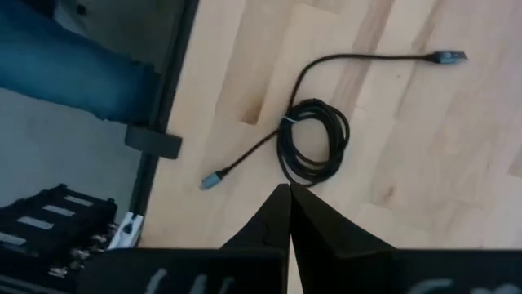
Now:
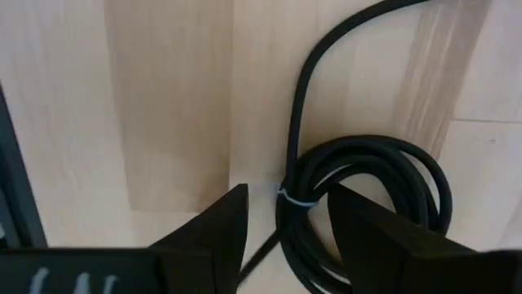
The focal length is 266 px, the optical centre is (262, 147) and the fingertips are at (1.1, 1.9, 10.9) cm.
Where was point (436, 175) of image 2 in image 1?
[346, 124]
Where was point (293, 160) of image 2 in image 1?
[290, 105]
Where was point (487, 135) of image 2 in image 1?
[368, 117]
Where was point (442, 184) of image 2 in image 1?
[347, 128]
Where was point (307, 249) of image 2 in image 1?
[288, 143]
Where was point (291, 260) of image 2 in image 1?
[279, 145]
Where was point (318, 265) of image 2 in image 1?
[291, 151]
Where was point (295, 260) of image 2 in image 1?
[280, 146]
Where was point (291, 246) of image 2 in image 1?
[281, 138]
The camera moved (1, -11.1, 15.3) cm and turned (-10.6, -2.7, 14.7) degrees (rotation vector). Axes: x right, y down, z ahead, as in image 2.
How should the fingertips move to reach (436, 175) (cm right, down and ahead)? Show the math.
In image 1: (346, 124)
Lens distortion: small
With the camera's turn undone = (346, 124) rotated by (10.6, 2.7, -14.7) degrees = (348, 49)
Disparity in y = 49 − 175 = -126 px
Pixels from centre = 49 − 147 = -98 px
Depth = (focal length × move down − pixels from centre × move ahead) / disparity = (266 × (-11.1) − (-98) × 15.3) / (-126) = (-2952.6 − (-1499.4)) / (-126) = -1453.2 / (-126) = 11.5 cm
Right of the camera = (x − centre x) × depth / focal length = (436 − 262) × 11.5 / 266 = 7.5 cm
Down from the camera = (y − centre y) × depth / focal length = (175 − 147) × 11.5 / 266 = 1.2 cm
From the fingertips = (right, down, depth) − fingertips = (7.5, 1.2, 11.5) − (1.1, 1.9, 10.9) = (6.4, -0.7, 0.6) cm
If I closed now, would that point be between the fingertips? no
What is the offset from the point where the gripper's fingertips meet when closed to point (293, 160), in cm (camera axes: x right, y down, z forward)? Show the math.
In image 1: (290, 105)
Lens distortion: small
With the camera's turn undone = (290, 105) rotated by (10.6, 2.7, -14.7) degrees = (286, 45)
Disparity in y = 45 − 160 = -115 px
Pixels from centre = 45 − 147 = -102 px
Depth = (focal length × move down − pixels from centre × move ahead) / disparity = (266 × (-11.1) − (-102) × 15.3) / (-115) = (-2952.6 − (-1560.6)) / (-115) = -1392 / (-115) = 12.1 cm
Right of the camera = (x − centre x) × depth / focal length = (293 − 262) × 12.1 / 266 = 1.4 cm
Down from the camera = (y − centre y) × depth / focal length = (160 − 147) × 12.1 / 266 = 0.6 cm
From the fingertips = (right, down, depth) − fingertips = (1.4, 0.6, 12.1) − (1.1, 1.9, 10.9) = (0.3, -1.3, 1.2) cm
If I closed now, would that point be between the fingertips? no
